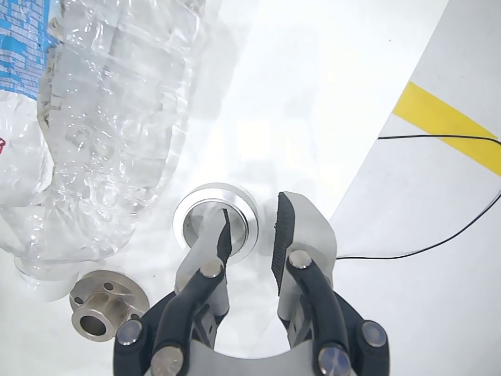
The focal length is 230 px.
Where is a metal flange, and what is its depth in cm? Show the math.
Pixel: (104, 299)
Edge pixels: (73, 325), (133, 281)
Size in pixels = √((133 - 73)² + (325 - 281)²) = 74 px
Physical size ≈ 4.5 cm
Distance from the camera = focal length × physical size / size in pixels = 230 × 4.5 / 74 = 14.0 cm
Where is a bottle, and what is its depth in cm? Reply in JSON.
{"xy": [115, 83], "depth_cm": 7.8}
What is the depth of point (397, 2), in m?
0.104
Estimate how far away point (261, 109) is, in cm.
11.9
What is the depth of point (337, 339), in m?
0.063
